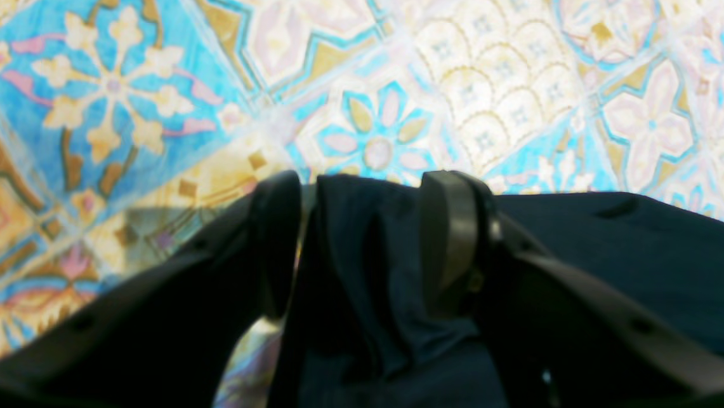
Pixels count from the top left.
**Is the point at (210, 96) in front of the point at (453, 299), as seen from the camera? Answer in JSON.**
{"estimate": false}

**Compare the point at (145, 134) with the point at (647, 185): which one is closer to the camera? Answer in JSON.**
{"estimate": "point at (145, 134)"}

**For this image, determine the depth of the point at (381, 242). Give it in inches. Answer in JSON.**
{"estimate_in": 6.2}

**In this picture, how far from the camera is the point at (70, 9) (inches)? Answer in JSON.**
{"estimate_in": 5.8}

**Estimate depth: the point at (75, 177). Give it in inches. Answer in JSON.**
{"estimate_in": 5.9}

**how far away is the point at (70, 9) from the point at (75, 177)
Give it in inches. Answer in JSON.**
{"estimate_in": 2.7}

